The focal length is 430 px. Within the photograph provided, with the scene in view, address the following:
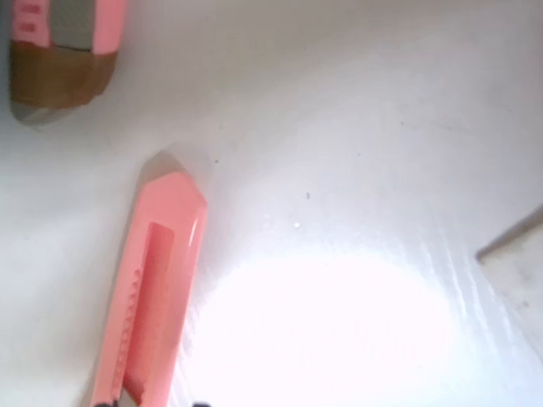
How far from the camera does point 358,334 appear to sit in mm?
164

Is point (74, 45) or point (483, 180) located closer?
point (74, 45)

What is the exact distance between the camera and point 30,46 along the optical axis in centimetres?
11.1

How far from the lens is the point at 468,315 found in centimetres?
16.4

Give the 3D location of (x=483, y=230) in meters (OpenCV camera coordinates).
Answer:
(0.062, 0.007, 0.156)

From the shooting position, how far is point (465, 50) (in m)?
0.139

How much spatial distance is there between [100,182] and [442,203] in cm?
10.9

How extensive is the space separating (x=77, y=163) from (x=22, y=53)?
0.038 m

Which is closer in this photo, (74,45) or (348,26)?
(74,45)

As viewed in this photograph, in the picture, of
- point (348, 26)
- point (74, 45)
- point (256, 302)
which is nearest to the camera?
point (74, 45)

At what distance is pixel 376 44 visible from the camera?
13.5 cm

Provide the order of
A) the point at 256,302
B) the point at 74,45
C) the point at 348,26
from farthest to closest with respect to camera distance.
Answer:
the point at 256,302
the point at 348,26
the point at 74,45

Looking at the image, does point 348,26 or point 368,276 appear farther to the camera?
point 368,276

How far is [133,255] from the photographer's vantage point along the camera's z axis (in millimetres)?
143

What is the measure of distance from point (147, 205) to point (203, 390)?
2.90 inches

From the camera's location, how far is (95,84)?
4.68 inches

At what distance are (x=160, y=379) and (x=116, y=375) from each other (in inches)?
0.66

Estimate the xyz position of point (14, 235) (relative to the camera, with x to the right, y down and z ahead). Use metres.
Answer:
(-0.094, 0.012, 0.139)

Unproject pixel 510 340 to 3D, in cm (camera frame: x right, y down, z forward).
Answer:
(7.4, 4.2, 16.9)

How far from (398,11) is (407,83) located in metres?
0.019

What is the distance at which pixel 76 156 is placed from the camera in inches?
5.28

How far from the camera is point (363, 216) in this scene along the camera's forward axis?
15.0 cm

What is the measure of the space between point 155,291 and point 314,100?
80 millimetres
